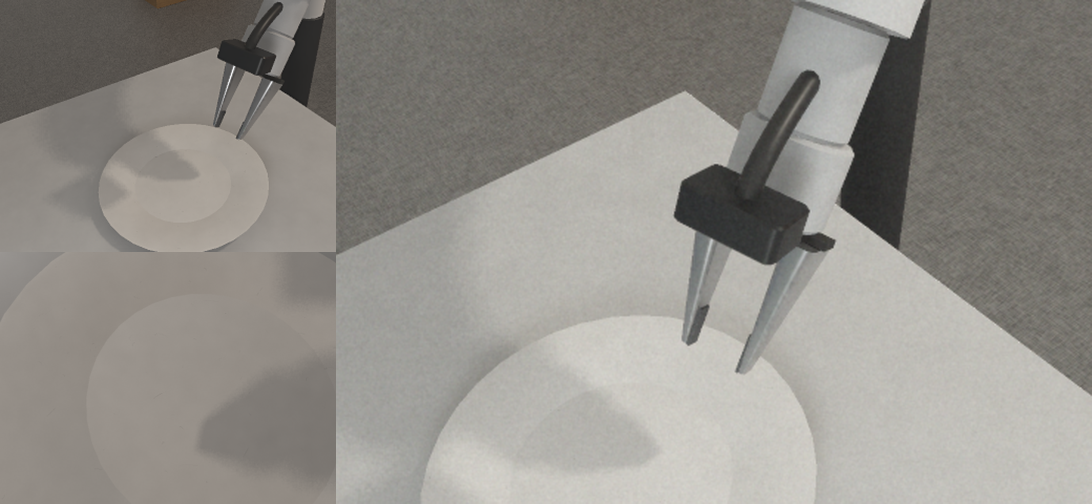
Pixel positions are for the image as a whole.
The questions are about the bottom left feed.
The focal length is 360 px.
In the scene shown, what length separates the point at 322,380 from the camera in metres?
0.224

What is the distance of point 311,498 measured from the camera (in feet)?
0.632

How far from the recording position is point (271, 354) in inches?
8.89

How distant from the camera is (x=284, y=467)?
0.197 metres

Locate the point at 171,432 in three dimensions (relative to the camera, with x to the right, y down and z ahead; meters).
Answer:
(0.002, 0.030, 0.197)

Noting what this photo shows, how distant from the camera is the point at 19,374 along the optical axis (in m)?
0.189

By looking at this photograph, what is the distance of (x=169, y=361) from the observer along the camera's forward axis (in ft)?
0.702

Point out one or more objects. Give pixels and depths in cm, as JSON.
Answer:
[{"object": "plate", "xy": [197, 409], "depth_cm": 20.4}]

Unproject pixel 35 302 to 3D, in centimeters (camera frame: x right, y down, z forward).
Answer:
(-7.7, -4.4, 20.6)

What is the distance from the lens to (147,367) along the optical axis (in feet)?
0.691

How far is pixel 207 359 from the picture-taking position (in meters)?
0.218
